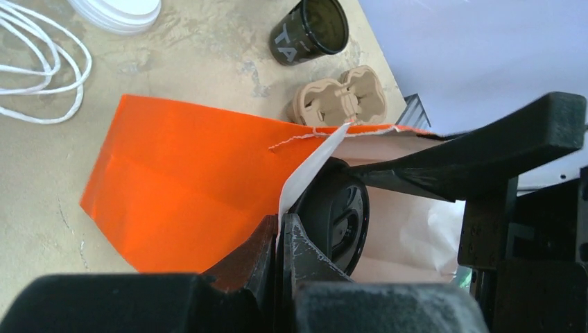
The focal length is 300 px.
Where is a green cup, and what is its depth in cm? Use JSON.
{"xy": [309, 35], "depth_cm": 38.3}
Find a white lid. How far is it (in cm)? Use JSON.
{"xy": [125, 17], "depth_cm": 30.7}
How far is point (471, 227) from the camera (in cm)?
17.0
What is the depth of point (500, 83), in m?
0.62
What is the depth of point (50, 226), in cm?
27.5
